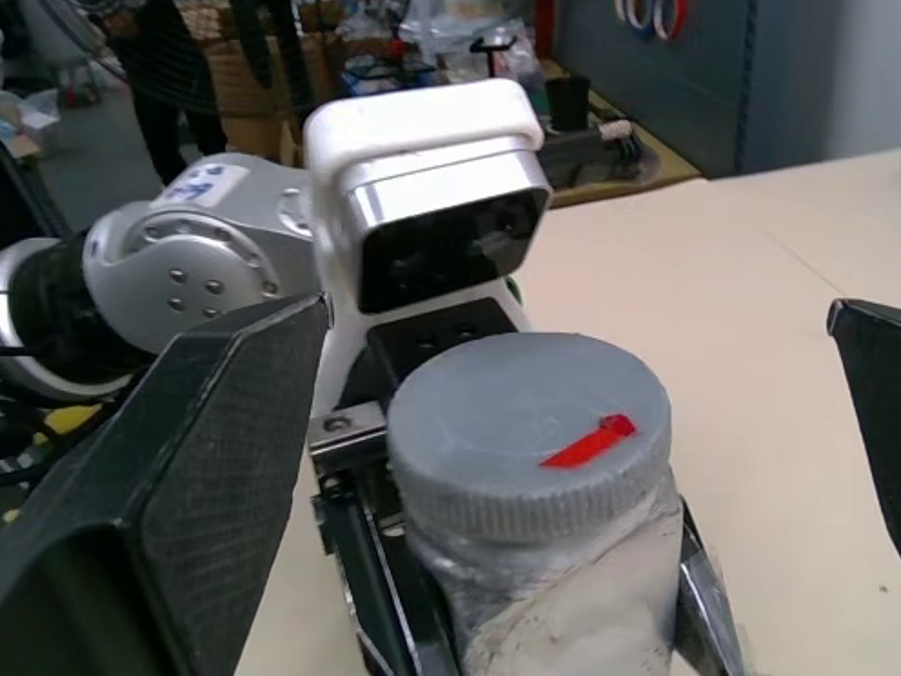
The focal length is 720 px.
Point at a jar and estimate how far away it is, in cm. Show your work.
Pixel: (556, 647)
Edge pixels: (407, 536), (682, 536)
Size in pixels = 682 - 407 = 275 px
Physical size: about 4.1 cm
Depth = focal length * physical size / size in pixels = 720 * 4.1 / 275 = 10.7 cm
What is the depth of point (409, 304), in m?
0.16
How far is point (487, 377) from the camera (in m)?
0.11
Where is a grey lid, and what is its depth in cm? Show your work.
Pixel: (525, 424)
Edge pixels: (389, 437), (669, 437)
Size in pixels = 669 - 389 = 280 px
Physical size: about 4.0 cm
Depth = focal length * physical size / size in pixels = 720 * 4.0 / 280 = 10.3 cm
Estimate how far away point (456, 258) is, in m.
0.14
